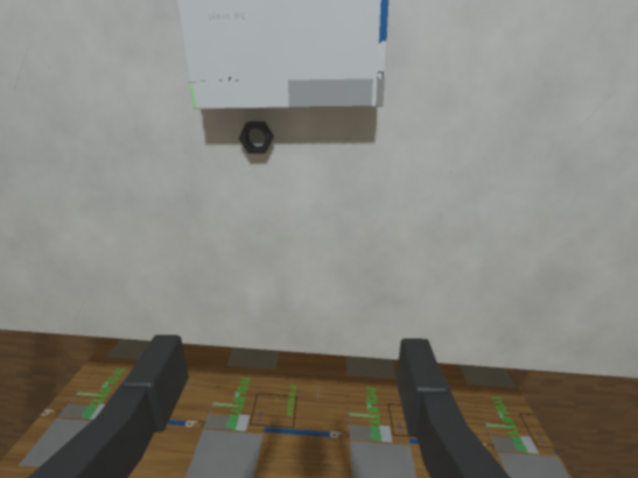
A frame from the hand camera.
| extra camera distance the surface at [413, 476] compared to the surface at [434, 167] | 9 inches |
| the nut located at [246, 140] depth (from camera) | 14 inches |
| the surface at [23, 146] observed depth | 14 inches |
| lens-to-box located at [285, 34] distance | 11 inches |
| the surface at [18, 295] distance from lens | 17 inches |
| closest between the surface at [362, 394] and the surface at [191, 255] | the surface at [191, 255] |
| the surface at [637, 129] depth value | 13 inches |
